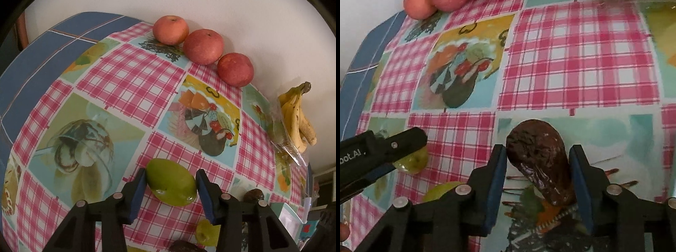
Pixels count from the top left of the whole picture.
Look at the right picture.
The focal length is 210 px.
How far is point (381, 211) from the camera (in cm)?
16.9
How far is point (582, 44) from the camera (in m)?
0.168
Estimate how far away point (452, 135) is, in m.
0.177
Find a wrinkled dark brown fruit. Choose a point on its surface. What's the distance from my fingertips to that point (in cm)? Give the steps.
Where the fingertips would meet: pixel (537, 154), depth ≈ 12.9 cm
Wrinkled dark brown fruit: pixel (540, 162), depth ≈ 10.7 cm
Forward = object depth − fingertip depth = 10.7 − 12.9 = -2.2 cm
Right of the fingertips ≈ 0.1 cm
Down from the fingertips ≈ -0.1 cm
Total distance = √(forward² + right² + down²) = √((-2.2)² + 0.1² + (-0.1)²) = 2.2 cm
